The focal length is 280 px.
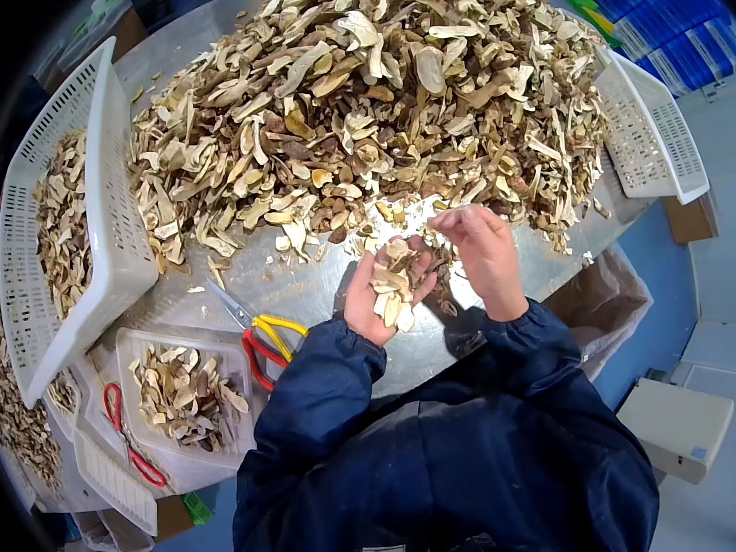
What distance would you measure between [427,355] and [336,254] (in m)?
0.197

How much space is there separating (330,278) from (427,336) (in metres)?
0.162

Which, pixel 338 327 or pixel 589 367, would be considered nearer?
pixel 338 327

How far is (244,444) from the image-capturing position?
0.355 metres

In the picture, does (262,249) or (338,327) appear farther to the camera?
(262,249)

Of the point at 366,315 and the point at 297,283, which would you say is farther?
the point at 297,283

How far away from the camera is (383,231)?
0.401 meters

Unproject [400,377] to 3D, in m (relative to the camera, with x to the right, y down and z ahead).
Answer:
(0.046, 0.147, 0.394)

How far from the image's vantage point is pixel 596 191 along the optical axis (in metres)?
0.465

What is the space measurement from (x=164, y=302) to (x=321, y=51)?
405 millimetres

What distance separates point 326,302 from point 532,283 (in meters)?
0.343

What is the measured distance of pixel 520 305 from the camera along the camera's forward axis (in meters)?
0.281

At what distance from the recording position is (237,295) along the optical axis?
14.84 inches

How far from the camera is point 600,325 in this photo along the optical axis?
2.164 feet

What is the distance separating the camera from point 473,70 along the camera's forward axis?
256 mm

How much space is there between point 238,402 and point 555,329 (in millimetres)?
424

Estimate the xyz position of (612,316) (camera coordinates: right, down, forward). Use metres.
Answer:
(0.733, 0.114, 0.614)

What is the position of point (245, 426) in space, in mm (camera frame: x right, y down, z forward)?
(-195, 224, 361)

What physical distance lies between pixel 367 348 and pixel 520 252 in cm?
31.0

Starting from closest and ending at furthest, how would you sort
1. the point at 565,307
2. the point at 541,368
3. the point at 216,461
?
the point at 541,368 < the point at 216,461 < the point at 565,307

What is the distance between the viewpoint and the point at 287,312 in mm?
384

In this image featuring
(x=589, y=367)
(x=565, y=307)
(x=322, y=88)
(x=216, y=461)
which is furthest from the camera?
(x=565, y=307)

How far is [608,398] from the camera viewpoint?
1346mm
